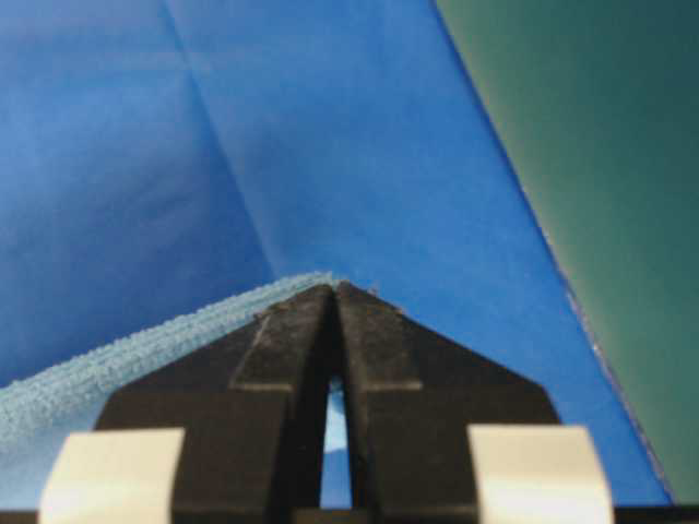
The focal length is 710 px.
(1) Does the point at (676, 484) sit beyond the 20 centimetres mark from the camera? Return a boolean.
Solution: True
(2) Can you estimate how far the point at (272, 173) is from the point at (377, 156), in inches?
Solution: 2.3 inches
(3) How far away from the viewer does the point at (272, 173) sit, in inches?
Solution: 14.8 inches
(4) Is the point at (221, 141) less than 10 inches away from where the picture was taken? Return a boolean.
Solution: False
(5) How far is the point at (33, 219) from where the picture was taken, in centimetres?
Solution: 33.5 centimetres
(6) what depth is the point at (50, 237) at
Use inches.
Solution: 13.2 inches
